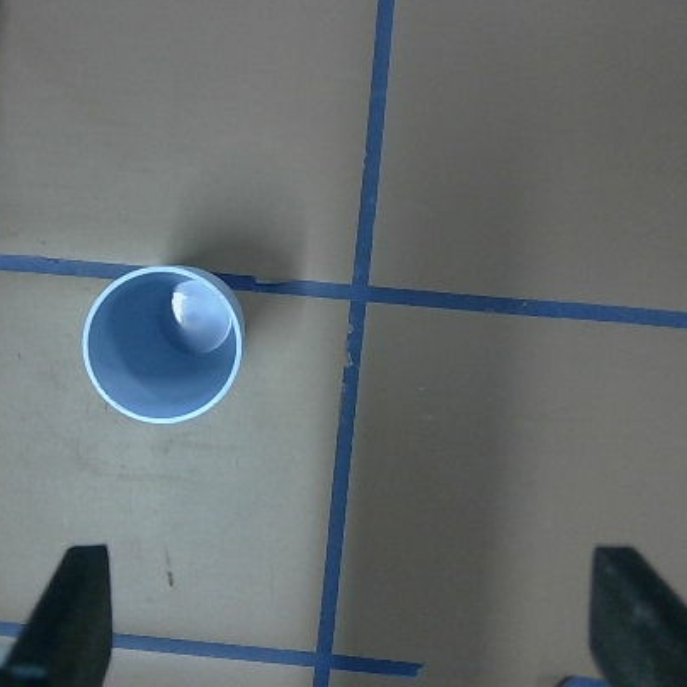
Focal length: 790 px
Left/right offset of the cup at <164, 334> with respect to the end effector?
left: 8.9 centimeters
Range to the cup at <164, 334>?
about 48.6 centimeters
